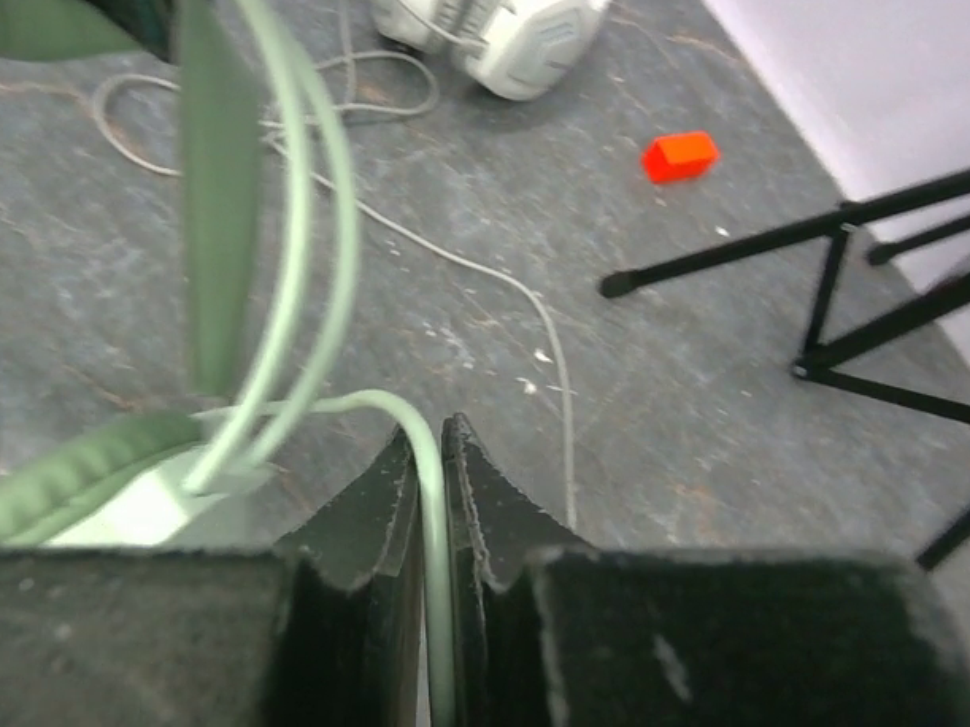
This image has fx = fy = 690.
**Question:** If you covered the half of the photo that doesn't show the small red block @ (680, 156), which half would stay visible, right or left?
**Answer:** right

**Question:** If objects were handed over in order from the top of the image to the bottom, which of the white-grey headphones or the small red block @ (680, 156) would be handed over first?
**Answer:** the white-grey headphones

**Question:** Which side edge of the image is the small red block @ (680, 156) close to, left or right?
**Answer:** right

